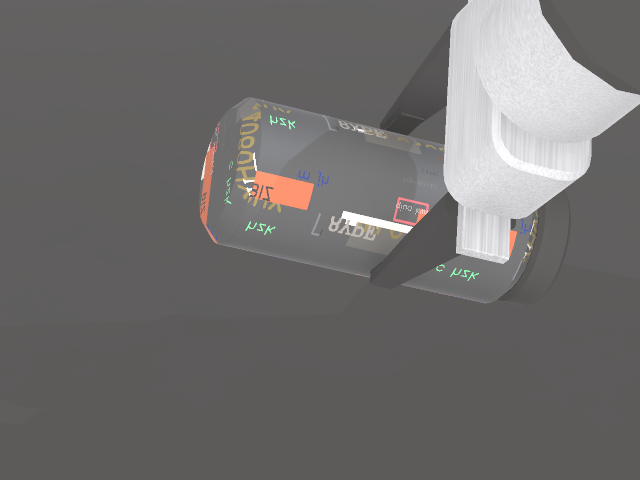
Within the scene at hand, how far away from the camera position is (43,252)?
3.541 ft

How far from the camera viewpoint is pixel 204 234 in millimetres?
1095

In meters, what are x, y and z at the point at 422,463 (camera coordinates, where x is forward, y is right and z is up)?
(0.897, 0.042, -0.092)

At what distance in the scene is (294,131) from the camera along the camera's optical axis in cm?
87.2

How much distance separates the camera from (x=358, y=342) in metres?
0.991

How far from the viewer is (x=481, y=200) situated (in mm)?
797

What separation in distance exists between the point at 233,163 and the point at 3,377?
0.555 feet

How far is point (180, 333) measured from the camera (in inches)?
39.41

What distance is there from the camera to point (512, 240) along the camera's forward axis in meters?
0.897

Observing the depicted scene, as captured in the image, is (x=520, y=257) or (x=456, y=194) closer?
(x=456, y=194)

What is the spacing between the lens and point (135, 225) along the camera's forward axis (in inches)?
43.53

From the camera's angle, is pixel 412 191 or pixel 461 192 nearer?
pixel 461 192

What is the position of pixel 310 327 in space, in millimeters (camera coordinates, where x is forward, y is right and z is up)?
(1005, -4, -40)

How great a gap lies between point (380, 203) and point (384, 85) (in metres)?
0.402

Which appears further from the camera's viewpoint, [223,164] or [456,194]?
[223,164]

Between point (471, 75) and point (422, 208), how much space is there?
3.83 inches

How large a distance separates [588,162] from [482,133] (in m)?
0.040

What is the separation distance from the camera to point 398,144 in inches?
35.14

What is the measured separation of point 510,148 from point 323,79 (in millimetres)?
520

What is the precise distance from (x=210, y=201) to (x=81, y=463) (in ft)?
0.397

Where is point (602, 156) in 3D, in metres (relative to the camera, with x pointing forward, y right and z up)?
(1.175, 0.152, 0.045)
